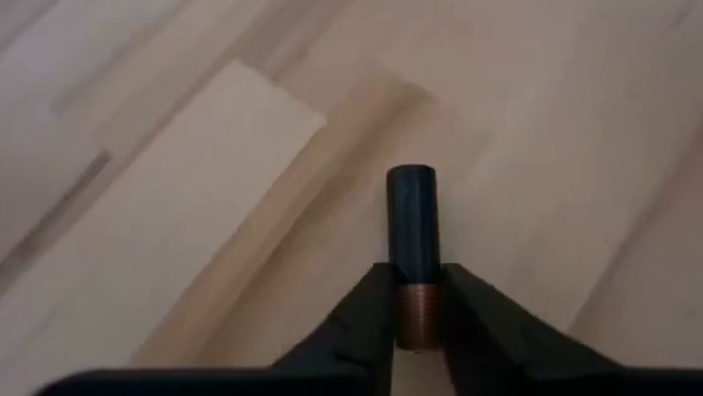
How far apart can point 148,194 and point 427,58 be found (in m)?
0.099

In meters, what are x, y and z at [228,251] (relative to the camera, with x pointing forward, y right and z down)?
(0.122, -0.036, 0.016)

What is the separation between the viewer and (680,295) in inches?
4.15

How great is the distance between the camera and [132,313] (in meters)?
0.120

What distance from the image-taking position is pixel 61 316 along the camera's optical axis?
122 millimetres

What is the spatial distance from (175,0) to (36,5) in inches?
2.05

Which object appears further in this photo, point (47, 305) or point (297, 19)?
point (297, 19)

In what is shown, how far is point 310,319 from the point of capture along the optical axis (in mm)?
114

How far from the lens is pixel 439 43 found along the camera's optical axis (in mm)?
136

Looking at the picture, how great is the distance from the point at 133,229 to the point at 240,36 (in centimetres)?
7.3

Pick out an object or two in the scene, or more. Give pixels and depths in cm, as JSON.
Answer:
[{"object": "short black battery", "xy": [410, 220], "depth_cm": 10.5}]

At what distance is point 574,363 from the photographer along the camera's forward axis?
0.055 meters

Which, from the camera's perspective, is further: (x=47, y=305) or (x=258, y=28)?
(x=258, y=28)

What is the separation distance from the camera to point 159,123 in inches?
5.43

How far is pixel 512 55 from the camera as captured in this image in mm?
132

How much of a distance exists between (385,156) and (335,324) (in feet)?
0.221

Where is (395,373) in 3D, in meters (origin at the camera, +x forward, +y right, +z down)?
(0.108, 0.012, 0.047)
